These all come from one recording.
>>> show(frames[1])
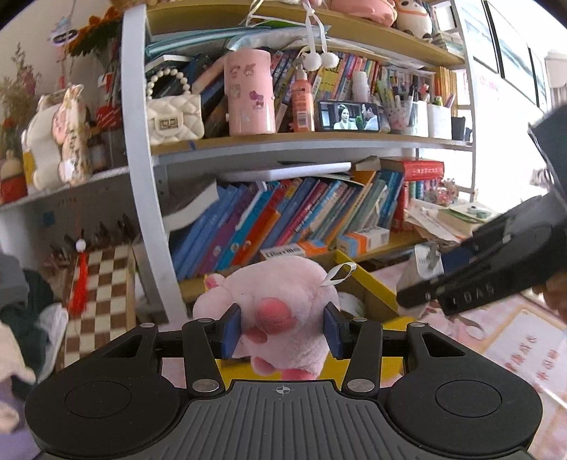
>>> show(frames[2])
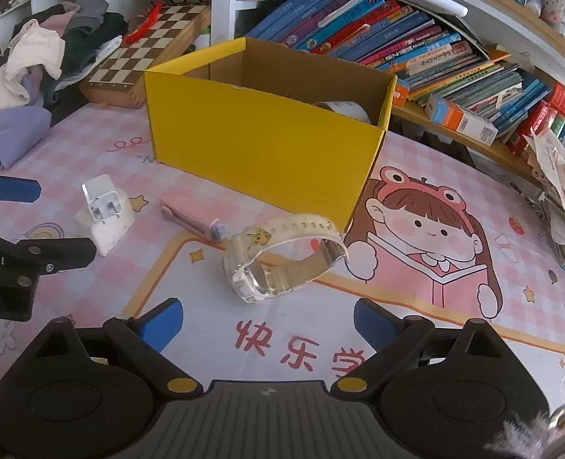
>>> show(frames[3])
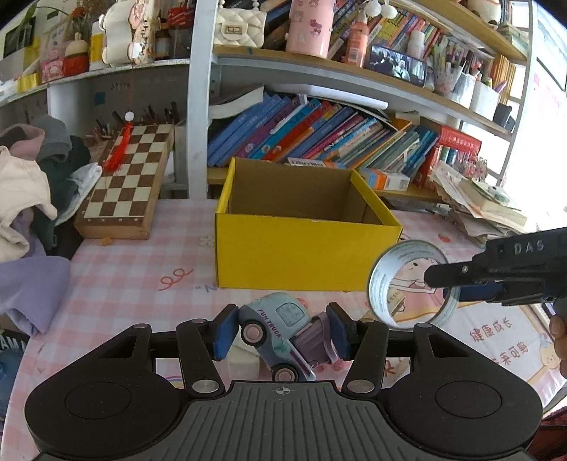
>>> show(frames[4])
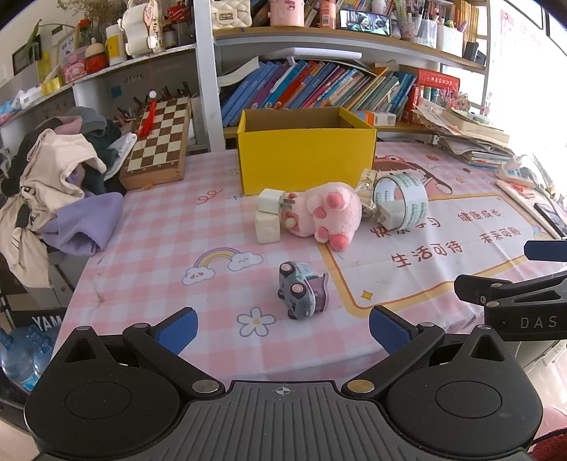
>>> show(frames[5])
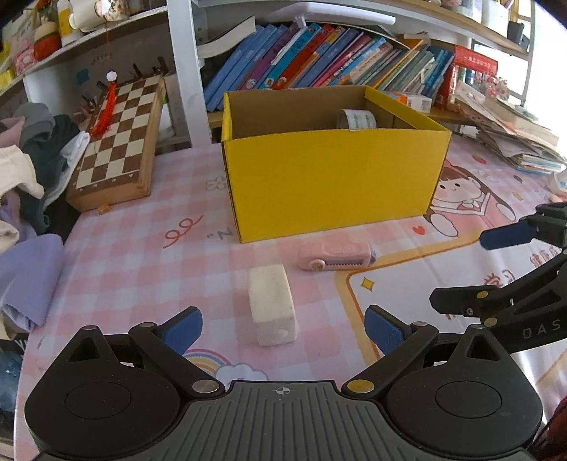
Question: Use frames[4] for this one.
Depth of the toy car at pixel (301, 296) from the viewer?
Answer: 0.244 m

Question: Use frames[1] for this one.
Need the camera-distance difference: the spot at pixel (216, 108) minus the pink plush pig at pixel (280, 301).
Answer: 0.332 m

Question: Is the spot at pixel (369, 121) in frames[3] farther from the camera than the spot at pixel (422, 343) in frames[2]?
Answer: Yes

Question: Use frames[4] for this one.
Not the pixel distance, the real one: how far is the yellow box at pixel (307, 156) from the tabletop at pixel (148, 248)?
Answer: 0.294 m

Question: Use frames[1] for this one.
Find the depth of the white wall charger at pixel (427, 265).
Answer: 0.195 m

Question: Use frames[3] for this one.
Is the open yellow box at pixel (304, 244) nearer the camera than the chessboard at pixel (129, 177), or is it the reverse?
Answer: The open yellow box

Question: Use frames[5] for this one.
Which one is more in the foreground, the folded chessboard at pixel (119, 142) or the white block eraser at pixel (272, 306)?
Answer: The white block eraser

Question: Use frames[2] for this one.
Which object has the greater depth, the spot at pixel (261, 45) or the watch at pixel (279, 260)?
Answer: The spot at pixel (261, 45)

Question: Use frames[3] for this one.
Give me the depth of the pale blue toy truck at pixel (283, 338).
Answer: 0.130 m

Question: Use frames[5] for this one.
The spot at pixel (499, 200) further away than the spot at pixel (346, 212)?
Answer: Yes

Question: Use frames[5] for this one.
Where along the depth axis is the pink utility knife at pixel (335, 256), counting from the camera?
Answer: 0.237 m

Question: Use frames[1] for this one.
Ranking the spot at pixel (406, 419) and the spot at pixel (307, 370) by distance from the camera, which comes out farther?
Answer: The spot at pixel (307, 370)

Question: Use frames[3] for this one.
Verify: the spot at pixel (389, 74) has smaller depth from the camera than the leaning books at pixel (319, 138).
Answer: Yes

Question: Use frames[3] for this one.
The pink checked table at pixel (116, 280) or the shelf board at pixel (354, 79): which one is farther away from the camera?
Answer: The shelf board

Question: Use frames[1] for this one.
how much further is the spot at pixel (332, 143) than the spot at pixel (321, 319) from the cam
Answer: 0.485 m

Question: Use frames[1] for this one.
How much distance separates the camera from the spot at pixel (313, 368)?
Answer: 0.134 m

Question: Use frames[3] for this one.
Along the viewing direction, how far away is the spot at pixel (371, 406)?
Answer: 0.052 m

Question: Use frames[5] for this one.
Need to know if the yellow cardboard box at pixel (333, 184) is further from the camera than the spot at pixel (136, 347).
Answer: Yes

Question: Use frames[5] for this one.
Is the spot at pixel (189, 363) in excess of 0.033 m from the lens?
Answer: Yes

